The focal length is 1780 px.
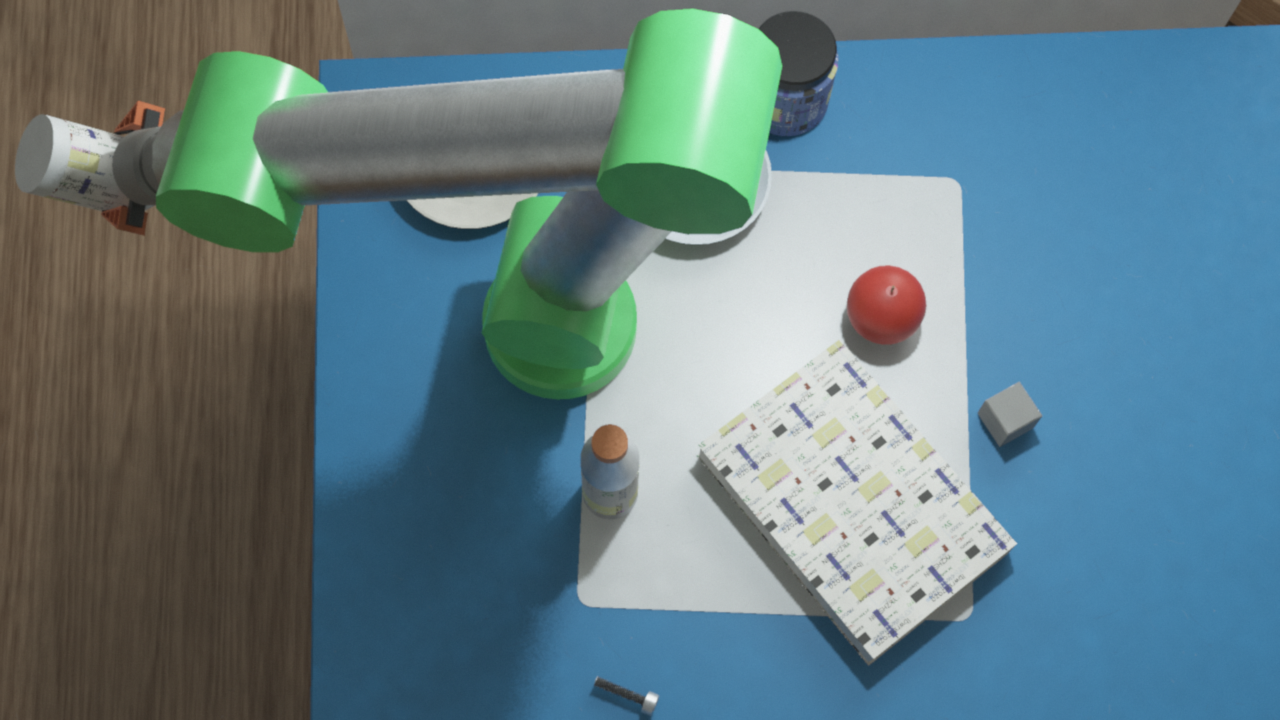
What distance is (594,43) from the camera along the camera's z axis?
2.104 metres

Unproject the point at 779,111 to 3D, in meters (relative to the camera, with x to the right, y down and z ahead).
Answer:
(0.131, -0.234, 1.679)

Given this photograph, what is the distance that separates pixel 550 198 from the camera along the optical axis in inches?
60.11

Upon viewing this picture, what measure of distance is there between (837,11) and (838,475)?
0.702 meters

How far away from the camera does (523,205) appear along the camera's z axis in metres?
1.542

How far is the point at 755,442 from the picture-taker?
62.53 inches

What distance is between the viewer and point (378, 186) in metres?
1.297

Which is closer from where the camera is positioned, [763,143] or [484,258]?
[763,143]

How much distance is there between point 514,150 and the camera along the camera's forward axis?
123.8cm

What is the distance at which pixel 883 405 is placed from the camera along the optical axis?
1.602 meters

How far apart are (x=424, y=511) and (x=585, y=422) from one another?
0.545 ft

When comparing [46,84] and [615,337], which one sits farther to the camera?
[46,84]

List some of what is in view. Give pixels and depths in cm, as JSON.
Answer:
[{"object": "cube", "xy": [1009, 414], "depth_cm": 159.7}, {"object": "jar", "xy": [801, 70], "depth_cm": 163.7}]

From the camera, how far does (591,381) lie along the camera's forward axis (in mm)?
1607

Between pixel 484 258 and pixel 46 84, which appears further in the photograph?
pixel 46 84

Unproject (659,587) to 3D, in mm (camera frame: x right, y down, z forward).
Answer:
(17, 201, 1576)

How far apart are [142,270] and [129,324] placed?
82 millimetres
